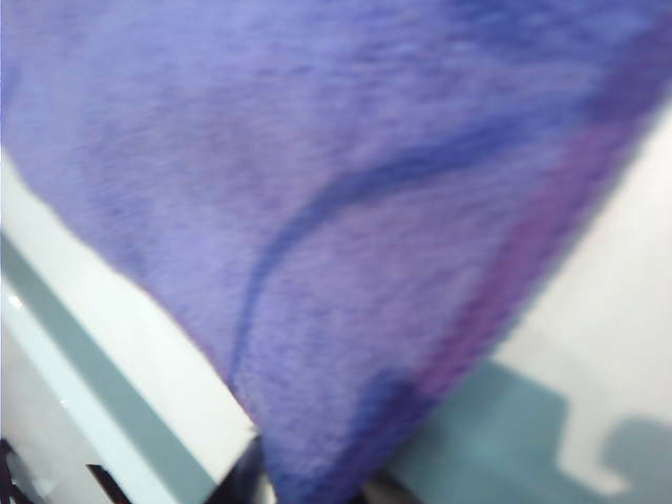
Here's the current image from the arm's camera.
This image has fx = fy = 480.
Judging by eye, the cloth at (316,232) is 8 centimeters from the camera.
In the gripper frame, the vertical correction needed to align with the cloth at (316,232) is 4 centimeters up.
